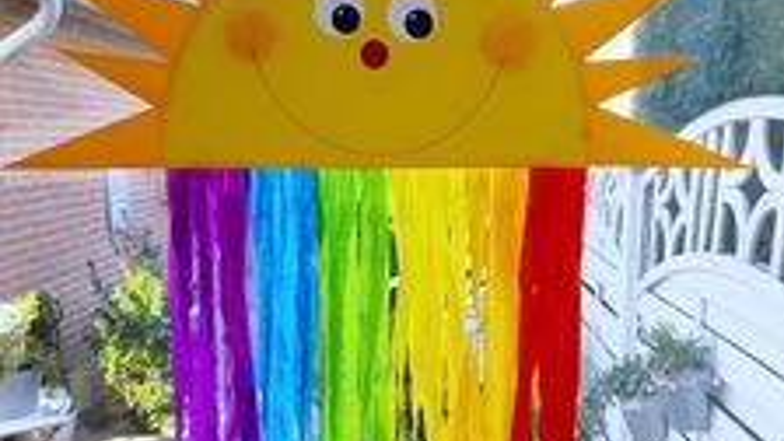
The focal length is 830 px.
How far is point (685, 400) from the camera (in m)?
1.609
